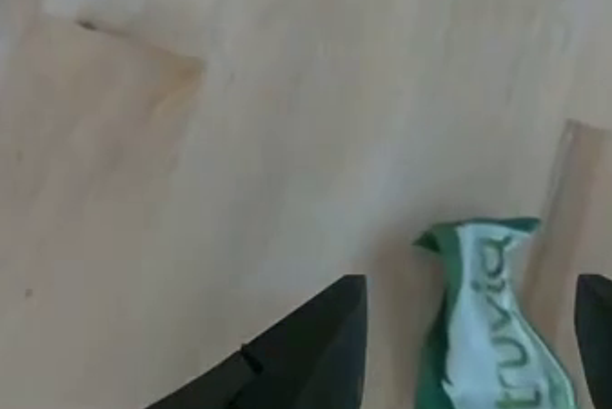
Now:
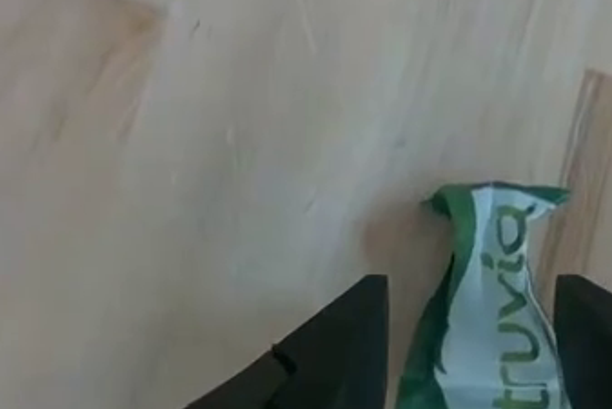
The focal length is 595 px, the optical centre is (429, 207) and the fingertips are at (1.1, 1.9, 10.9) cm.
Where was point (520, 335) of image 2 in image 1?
[510, 345]
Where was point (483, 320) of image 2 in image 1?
[478, 336]
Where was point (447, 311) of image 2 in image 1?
[447, 331]
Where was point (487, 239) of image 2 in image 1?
[473, 267]
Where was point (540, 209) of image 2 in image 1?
[516, 239]
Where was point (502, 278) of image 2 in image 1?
[490, 299]
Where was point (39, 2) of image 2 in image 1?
[98, 54]
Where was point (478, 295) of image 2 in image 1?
[471, 315]
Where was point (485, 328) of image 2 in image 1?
[480, 342]
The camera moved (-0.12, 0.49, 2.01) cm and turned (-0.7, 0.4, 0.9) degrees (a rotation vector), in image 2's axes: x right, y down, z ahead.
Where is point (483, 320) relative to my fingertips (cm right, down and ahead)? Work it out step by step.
Same point in image 1: (478, 336)
Lens distortion: small
With the camera's turn undone = (478, 336) rotated by (0.7, -0.4, -0.9) degrees = (476, 328)
Disparity in y = 328 − 320 = 8 px, too small to triangulate
Depth by eye ≈ 11.0 cm
Right of the camera = (x − centre x) × depth ÷ focal length = (483 − 429) × 11.0 ÷ 595 = 1.0 cm
Down from the camera = (y − centre y) × depth ÷ focal length = (320 − 207) × 11.0 ÷ 595 = 2.1 cm
From the fingertips = (right, down, depth) − fingertips = (1.0, 2.1, 11.0) − (1.1, 1.9, 10.9) = (-0.1, 0.2, 0.1) cm
Between the fingers? yes
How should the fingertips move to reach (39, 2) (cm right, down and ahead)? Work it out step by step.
Same point in image 1: (98, 54)
Lens distortion: small
With the camera's turn undone = (98, 54) rotated by (0.7, -0.4, -0.9) degrees = (89, 51)
Disparity in x = 89 − 39 = 50 px
Pixels from centre = 89 − 429 = -340 px
Depth = (focal length × move right − pixels from centre × move ahead) ÷ disparity = (595 × (-0.12) − (-340) × 2.01) ÷ 50 = (-71.4 − (-683.4)) ÷ 50 = 612 ÷ 50 = 12.2 cm
Right of the camera = (x − centre x) × depth ÷ focal length = (39 − 429) × 12.2 ÷ 595 = -8.0 cm
Down from the camera = (y − centre y) × depth ÷ focal length = (2 − 207) × 12.2 ÷ 595 = -4.2 cm
From the fingertips = (right, down, depth) − fingertips = (-8.0, -4.2, 12.2) − (1.1, 1.9, 10.9) = (-9.1, -6.1, 1.3) cm
Between the fingers? no
